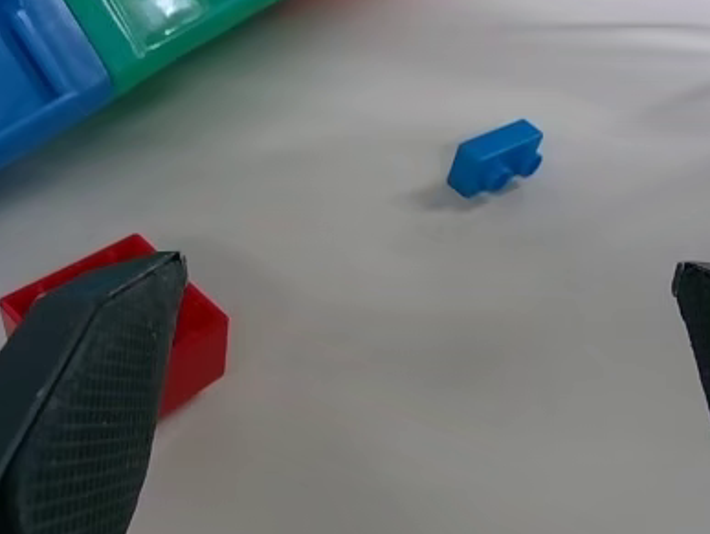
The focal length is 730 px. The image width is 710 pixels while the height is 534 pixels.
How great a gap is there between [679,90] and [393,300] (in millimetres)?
182

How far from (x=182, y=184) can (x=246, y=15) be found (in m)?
0.06

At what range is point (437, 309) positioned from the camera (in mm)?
185

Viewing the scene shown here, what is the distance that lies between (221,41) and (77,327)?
20.8 cm

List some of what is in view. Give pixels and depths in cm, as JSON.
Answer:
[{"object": "blue block", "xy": [496, 156], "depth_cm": 21.7}, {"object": "red block", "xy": [197, 344], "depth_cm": 14.2}]

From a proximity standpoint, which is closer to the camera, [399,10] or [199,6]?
[199,6]

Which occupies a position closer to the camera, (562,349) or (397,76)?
(562,349)

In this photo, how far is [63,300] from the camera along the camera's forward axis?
0.260 ft

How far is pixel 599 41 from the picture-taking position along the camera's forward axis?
31.1cm

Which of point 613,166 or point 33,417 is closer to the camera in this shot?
point 33,417

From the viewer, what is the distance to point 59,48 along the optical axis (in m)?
0.17

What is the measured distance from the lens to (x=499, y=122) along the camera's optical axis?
252 millimetres

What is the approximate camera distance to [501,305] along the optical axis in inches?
7.48

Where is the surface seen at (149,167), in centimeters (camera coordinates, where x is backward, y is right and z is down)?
(-20.7, -5.8, -2.8)

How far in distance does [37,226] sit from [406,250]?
95 millimetres

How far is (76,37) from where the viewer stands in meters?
0.17

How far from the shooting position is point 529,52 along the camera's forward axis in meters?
0.29

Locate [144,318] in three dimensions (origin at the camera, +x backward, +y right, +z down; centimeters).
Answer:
(-8.8, -2.5, 0.6)
